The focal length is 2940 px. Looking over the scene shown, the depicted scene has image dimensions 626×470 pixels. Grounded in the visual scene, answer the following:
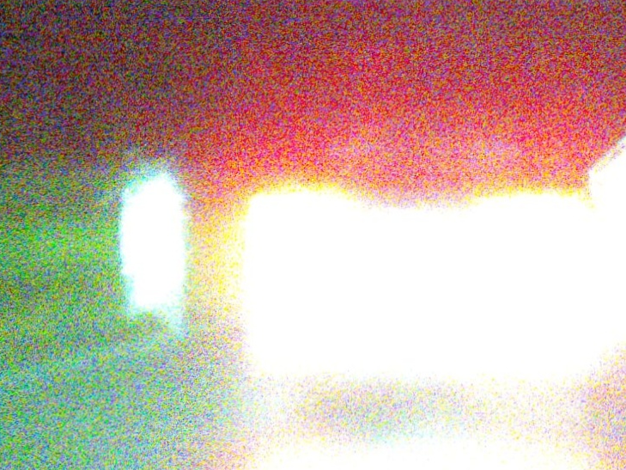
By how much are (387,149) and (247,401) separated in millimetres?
1453

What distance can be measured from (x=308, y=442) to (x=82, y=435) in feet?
3.59

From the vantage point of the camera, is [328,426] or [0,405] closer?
[328,426]

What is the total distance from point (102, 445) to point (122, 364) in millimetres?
4496

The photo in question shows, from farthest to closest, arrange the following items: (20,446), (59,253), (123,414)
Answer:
(59,253), (123,414), (20,446)

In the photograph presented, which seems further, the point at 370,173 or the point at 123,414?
the point at 123,414

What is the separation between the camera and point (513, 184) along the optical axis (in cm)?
1422

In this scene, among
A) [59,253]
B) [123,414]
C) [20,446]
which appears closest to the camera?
[20,446]

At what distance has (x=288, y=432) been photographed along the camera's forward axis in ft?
46.5

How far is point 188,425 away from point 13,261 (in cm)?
2107

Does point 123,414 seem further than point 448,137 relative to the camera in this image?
Yes

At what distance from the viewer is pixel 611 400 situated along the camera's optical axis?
14662 mm

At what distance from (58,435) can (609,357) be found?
8.84 ft

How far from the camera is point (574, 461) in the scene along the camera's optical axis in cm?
1368

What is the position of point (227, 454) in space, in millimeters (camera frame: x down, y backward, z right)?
(1019, -13848, -396)

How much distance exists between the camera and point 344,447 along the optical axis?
1426 centimetres

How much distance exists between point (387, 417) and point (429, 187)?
111 centimetres

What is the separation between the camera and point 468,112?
14193 mm

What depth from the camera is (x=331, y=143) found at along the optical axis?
14.4 meters

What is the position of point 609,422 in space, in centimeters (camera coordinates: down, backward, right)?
(94, -1493, 151)

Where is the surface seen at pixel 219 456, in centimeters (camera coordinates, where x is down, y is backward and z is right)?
(102, -1372, -43)

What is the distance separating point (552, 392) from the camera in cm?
1405

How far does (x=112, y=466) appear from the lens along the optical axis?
43.1ft
